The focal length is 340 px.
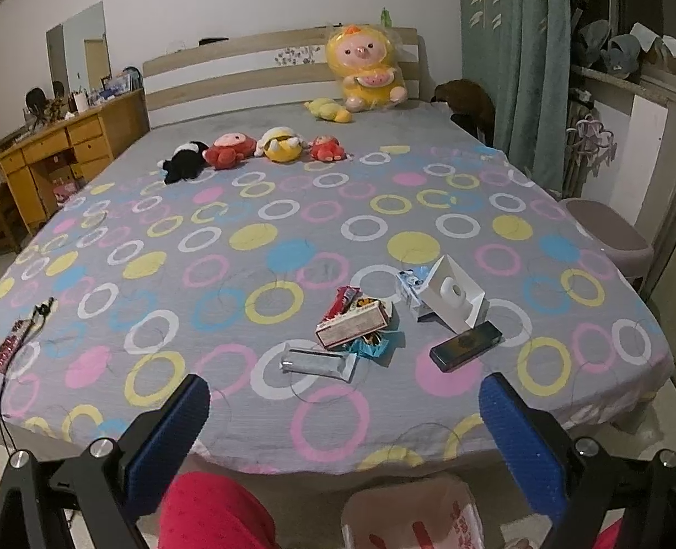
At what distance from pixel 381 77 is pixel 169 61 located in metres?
1.356

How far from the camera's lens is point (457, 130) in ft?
4.481

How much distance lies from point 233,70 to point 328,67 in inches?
23.14

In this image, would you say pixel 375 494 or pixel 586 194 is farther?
pixel 586 194

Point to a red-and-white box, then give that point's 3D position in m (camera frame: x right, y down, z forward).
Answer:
(352, 326), at (0.020, 0.072, 0.469)

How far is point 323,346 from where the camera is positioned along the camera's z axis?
48.8 centimetres

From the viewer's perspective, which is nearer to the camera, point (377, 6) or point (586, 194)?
point (586, 194)

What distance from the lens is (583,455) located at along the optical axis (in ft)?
0.192

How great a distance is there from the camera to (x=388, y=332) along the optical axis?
1.684ft

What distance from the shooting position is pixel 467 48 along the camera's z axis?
1.643 m

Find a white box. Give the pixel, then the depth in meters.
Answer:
(451,297), 0.501 meters

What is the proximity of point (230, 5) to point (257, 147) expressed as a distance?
1305 mm

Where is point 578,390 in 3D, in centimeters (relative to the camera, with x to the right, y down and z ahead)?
(35.8, 17.1, 38.9)

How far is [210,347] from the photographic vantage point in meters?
0.502

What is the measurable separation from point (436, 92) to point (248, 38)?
3.865ft

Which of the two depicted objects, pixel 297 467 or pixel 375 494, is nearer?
pixel 297 467

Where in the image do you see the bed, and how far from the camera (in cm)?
(291, 407), 41.7 cm

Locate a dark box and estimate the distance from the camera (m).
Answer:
(466, 346), 0.455 m

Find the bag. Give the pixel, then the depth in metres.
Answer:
(416, 539), 0.579 metres

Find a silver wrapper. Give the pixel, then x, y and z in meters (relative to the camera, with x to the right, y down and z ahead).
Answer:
[319, 364], at (-0.026, 0.123, 0.453)

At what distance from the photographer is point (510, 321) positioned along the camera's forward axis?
0.509 metres

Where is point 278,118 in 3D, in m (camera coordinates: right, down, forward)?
(-0.317, -0.830, 1.653)

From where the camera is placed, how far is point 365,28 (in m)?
1.501
